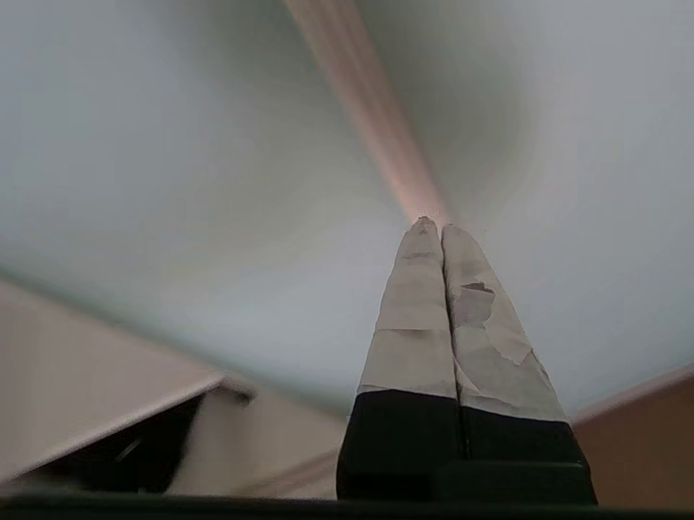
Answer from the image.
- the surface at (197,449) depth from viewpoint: 991 mm.
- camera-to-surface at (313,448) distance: 911 mm.
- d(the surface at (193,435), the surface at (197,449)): 32 mm.
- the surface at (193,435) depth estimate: 1010 mm.
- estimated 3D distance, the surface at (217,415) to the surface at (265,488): 198 mm.
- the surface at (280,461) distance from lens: 923 mm.
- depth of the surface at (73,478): 917 mm.
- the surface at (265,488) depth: 895 mm.
